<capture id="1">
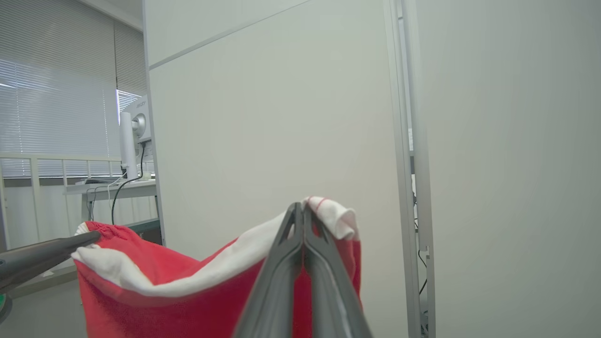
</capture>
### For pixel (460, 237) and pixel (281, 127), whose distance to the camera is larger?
pixel (281, 127)

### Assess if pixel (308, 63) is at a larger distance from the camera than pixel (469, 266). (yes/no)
yes

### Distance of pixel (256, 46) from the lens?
70.6 centimetres

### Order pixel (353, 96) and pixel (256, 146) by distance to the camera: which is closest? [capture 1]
pixel (353, 96)

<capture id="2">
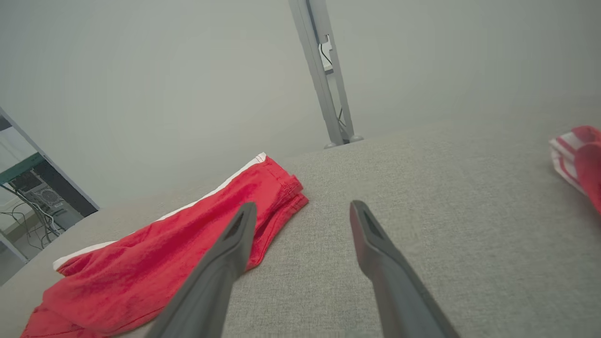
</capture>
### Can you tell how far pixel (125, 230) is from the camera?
38.1 centimetres

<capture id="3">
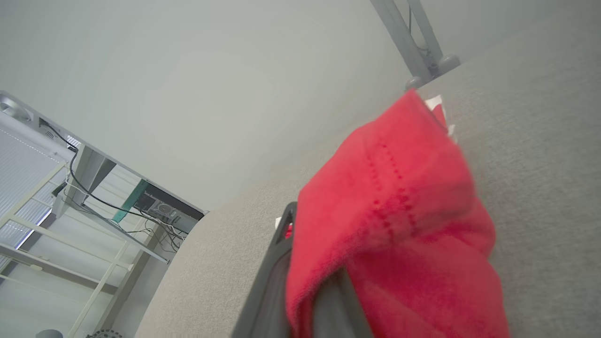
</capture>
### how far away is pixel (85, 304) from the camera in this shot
145.0 centimetres

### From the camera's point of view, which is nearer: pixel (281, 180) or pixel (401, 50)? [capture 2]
pixel (281, 180)

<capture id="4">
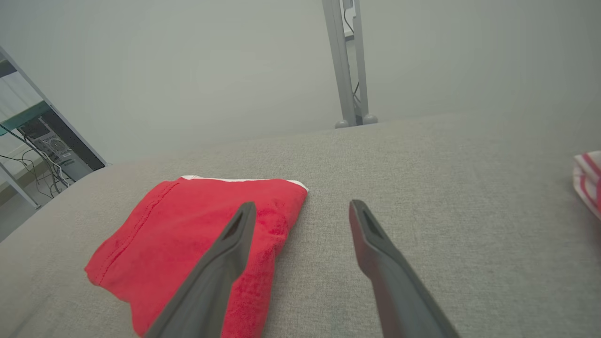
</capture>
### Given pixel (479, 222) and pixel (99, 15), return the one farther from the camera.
pixel (99, 15)

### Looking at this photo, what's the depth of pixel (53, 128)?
100.3 centimetres

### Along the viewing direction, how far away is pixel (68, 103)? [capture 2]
64.3 centimetres

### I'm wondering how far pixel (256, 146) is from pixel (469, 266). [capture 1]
64.6 centimetres

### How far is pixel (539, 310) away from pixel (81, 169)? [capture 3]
131.1 centimetres

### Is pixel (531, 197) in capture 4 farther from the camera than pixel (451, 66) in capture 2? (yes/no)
no

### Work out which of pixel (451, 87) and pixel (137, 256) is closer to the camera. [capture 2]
pixel (137, 256)

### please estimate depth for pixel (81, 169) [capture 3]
92.9 centimetres

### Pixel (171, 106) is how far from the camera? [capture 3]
64.8 centimetres

